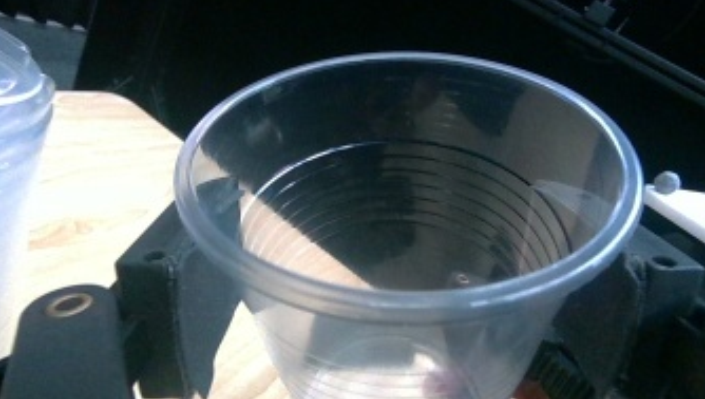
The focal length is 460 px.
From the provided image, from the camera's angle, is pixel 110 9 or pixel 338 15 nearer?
pixel 338 15

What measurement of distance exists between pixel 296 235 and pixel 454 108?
0.161 feet

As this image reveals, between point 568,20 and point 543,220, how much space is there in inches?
34.66

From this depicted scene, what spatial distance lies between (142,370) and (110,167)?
1.210ft

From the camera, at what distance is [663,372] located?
0.075 meters

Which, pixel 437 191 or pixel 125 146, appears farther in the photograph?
pixel 125 146

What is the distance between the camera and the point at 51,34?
2.026 metres

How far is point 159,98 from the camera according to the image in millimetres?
1348

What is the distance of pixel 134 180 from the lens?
396 millimetres

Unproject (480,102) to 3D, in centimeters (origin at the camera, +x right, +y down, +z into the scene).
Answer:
(2.7, -2.1, 9.9)

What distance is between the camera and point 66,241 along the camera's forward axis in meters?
0.299

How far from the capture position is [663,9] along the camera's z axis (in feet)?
2.618

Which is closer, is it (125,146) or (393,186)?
(393,186)

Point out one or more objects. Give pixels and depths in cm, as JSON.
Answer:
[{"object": "cup", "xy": [406, 260], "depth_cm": 14.0}]

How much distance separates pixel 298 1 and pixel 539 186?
1.098 meters

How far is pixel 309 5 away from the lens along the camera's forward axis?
1.062m

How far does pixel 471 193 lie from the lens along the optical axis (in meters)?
0.115

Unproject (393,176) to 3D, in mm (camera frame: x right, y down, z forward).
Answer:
(11, -6, 124)
